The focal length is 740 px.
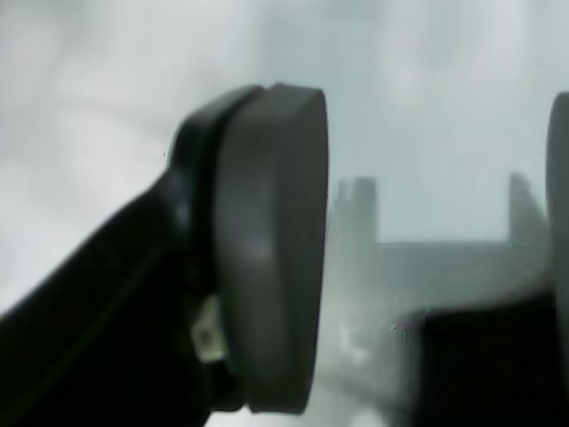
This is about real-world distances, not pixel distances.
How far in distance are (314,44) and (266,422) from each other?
0.361 feet

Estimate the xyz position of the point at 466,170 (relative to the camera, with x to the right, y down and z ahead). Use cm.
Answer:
(4.8, -1.2, 19.2)

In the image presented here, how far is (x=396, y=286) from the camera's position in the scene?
20.1 centimetres

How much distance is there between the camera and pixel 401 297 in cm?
20.0

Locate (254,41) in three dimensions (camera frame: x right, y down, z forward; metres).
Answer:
(-0.008, -0.051, 0.227)

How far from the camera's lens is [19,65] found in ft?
0.912

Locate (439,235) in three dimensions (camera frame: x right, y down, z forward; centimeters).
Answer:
(4.2, 0.6, 19.5)

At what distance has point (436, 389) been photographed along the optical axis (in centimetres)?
19.3

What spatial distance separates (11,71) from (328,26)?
0.124m

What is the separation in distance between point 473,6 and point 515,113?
3.1 centimetres

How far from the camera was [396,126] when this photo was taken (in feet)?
0.663

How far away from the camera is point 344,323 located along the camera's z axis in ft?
0.684

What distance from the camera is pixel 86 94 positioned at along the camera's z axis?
26.1 centimetres

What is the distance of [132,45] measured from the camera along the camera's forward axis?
251 mm

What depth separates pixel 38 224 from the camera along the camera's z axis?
0.271 m
